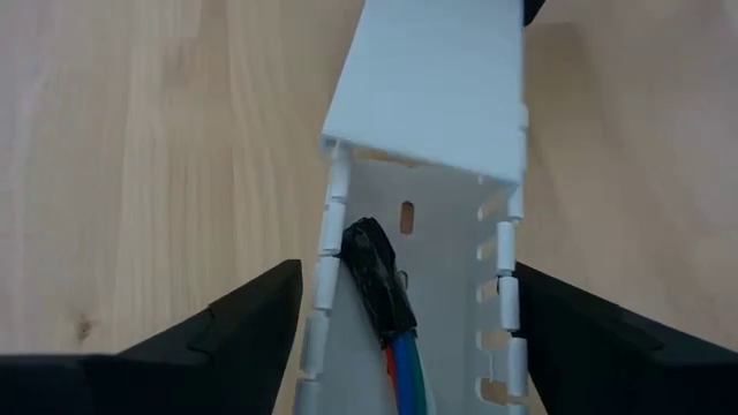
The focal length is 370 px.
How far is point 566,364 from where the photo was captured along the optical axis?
0.077 m

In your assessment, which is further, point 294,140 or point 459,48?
point 294,140

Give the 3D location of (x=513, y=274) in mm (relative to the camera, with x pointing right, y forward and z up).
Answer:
(38, 99, -17)

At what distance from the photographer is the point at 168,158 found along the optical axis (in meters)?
0.149

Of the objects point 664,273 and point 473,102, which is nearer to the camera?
point 473,102

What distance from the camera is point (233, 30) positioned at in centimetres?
17.5

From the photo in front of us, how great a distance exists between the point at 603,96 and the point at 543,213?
7.2 cm

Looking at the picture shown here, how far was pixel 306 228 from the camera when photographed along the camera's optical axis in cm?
14.1

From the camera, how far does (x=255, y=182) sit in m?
0.147

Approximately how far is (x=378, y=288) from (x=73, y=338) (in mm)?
104

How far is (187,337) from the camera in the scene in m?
0.062

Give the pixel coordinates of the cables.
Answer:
(403, 368)

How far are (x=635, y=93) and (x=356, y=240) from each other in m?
0.156

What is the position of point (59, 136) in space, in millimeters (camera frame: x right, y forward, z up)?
(-127, 150, 30)

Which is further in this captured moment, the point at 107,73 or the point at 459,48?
the point at 107,73

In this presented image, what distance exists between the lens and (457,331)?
0.126 metres

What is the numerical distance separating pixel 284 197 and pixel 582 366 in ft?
0.364

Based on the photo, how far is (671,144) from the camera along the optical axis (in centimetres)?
16.5
